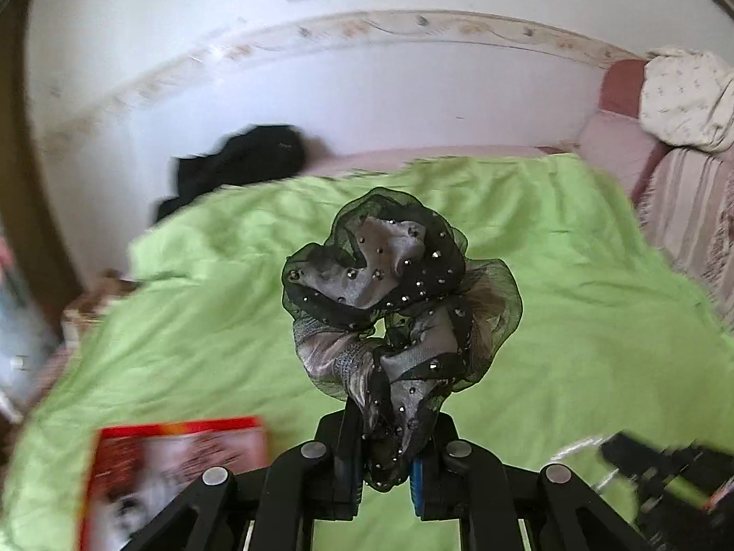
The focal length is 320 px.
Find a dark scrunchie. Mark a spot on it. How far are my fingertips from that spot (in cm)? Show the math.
Where the fingertips would meet: at (386, 387), depth ≈ 13.1 cm
Dark scrunchie: at (397, 299), depth ≈ 8.9 cm
Ahead = object depth − fingertip depth = 8.9 − 13.1 = -4.2 cm
Right of the fingertips ≈ 0.3 cm
Down from the fingertips ≈ -3.6 cm
Distance = √(ahead² + right² + down²) = √((-4.2)² + 0.3² + (-3.6)²) = 5.5 cm
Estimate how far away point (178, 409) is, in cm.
36.9
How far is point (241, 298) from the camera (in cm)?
53.8
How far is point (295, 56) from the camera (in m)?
0.612
